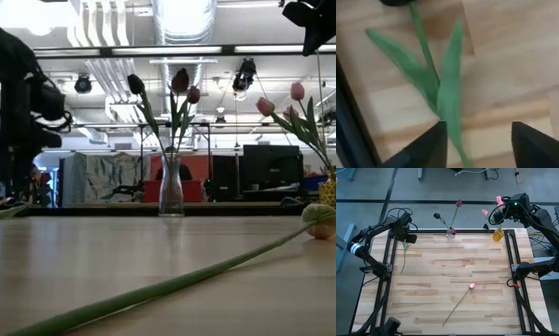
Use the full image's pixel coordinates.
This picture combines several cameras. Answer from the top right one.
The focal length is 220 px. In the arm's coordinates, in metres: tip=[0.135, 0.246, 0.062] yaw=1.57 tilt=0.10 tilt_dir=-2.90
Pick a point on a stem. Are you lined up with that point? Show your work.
Stem: at (465, 165)
Where the gripper would land: (475, 93)
Gap right in the image: about -0.008 m
Gap up in the image: about -0.067 m
Image right, in the arm's axes = (cos(yaw), sin(yaw)) = (cos(1.57), sin(1.57)) = (0.001, 1.000)
Image up, in the arm's axes = (-sin(yaw), cos(yaw)) = (-1.000, 0.001)
Move = gap right * image right + gap up * image up = -0.008 * (0.001, 1.000) + (-0.067) * (-1.000, 0.001) = (0.067, -0.008) m
Goal = tip + move = (0.135, 0.246) + (0.067, -0.008) = (0.202, 0.238) m
Distance to move = sqrt(0.067^2 + (-0.008)^2) = 0.067 m
Lined up (within 0.02 m)? 0.067 >= 0.02, so no
